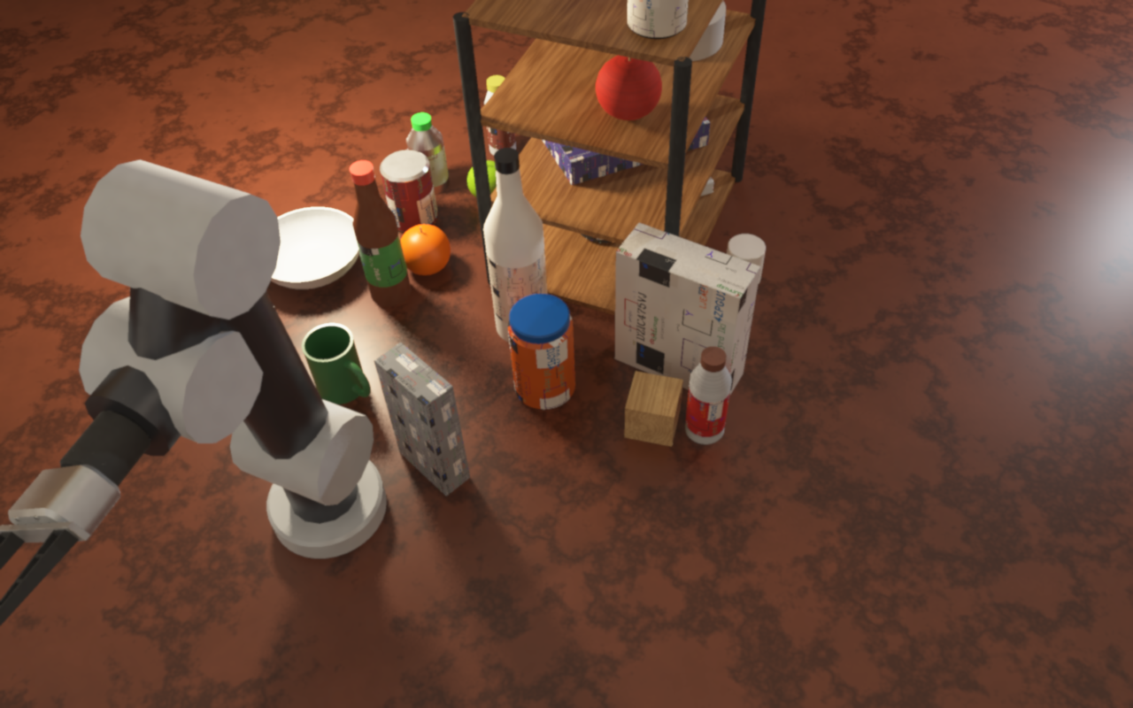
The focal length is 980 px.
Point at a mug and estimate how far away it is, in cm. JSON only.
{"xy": [337, 372], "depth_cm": 126.8}
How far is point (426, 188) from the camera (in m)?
1.478
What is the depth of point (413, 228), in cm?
143.8
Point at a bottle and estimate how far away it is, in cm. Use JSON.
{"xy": [708, 397], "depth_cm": 118.2}
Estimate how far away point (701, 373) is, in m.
1.172
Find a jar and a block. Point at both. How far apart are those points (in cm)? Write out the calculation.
Jar: at (542, 350), depth ≈ 120.2 cm
Block: at (653, 408), depth ≈ 121.7 cm
Gap across the image ≈ 15.6 cm
Depth gap = 121.7 - 120.2 = 1.5 cm
Total distance = √(gap across the image² + depth gap²) = √(15.6² + 1.5²) = 15.7 cm
